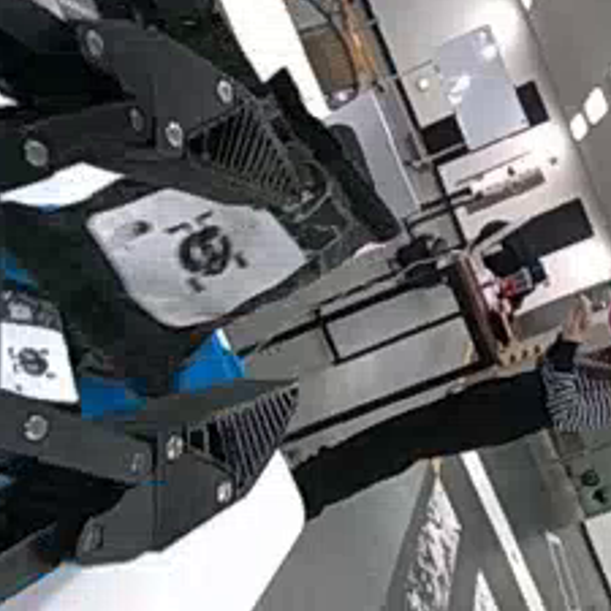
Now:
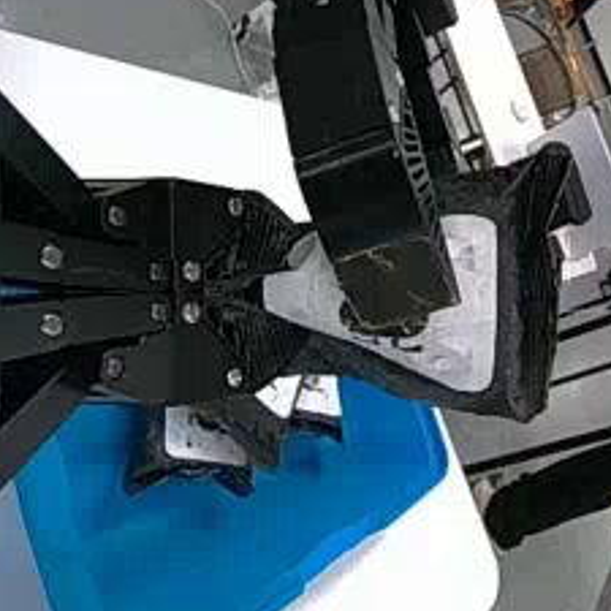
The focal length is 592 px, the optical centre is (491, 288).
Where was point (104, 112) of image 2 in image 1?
out of view
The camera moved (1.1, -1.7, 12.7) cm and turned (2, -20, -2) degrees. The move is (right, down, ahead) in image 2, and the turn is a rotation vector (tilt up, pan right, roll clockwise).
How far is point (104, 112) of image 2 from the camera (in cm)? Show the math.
Same point in image 1: out of view, so can't triangulate
Estimated depth ~ 43.4 cm
